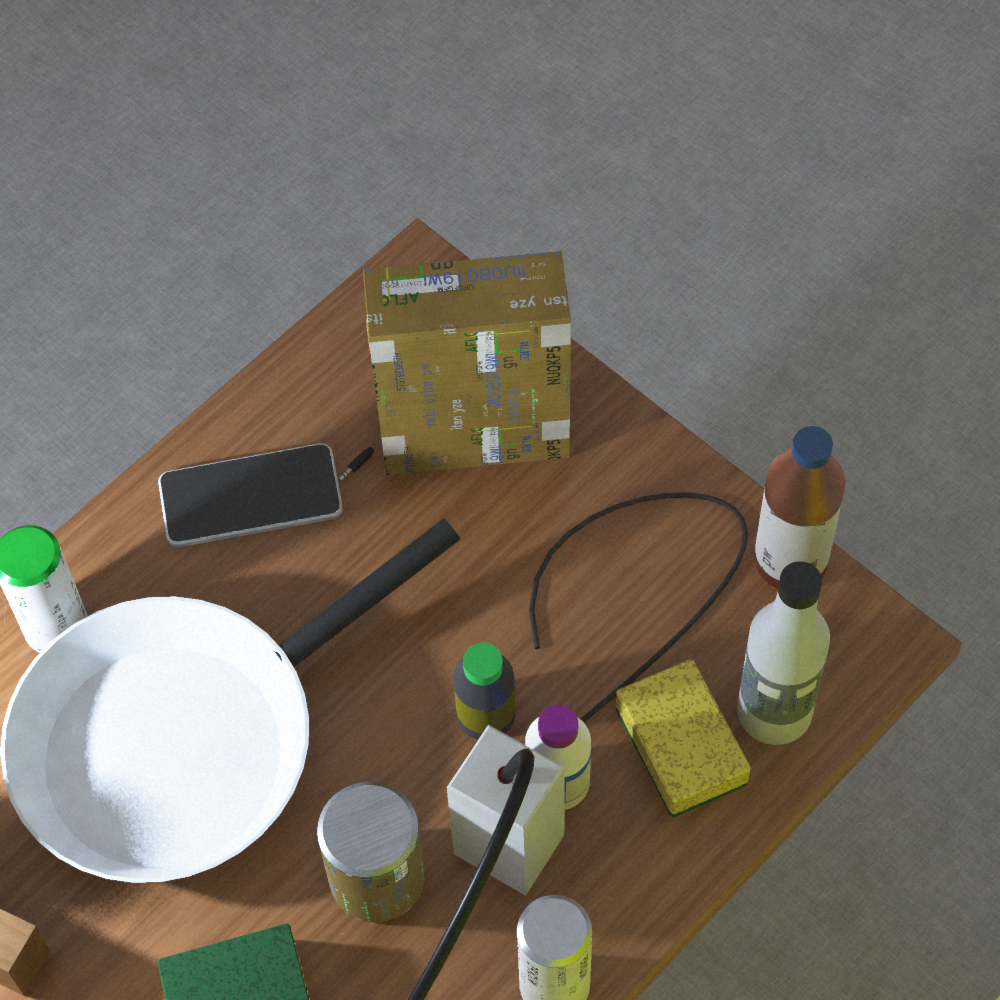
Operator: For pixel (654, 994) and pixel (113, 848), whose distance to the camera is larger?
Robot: Pixel (654, 994).
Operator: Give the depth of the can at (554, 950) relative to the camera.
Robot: 1.67 m.
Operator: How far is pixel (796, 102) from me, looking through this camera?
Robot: 3.08 m.
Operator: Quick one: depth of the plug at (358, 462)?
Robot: 2.01 m.
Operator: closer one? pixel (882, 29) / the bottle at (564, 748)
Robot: The bottle at (564, 748).
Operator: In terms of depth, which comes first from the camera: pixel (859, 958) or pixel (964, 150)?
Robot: Pixel (859, 958).
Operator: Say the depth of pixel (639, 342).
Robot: 2.91 m.
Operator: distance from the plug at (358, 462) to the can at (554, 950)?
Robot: 0.51 m.
